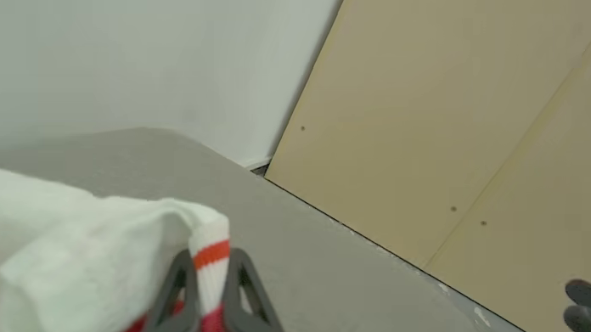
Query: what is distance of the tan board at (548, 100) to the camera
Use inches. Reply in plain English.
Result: 40.0 inches.
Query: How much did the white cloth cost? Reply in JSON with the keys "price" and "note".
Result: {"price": null, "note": "The photo can't show what the cloth cost."}
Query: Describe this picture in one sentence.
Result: A dark gripper holds a white cloth with red or orange stripes above a grey floor, with tan panels and a pale wall behind it.
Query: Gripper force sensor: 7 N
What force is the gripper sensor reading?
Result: The gripper force sensor reads 7 N.
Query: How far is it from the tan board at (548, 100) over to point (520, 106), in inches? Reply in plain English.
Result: Approximately 2.0 inches.
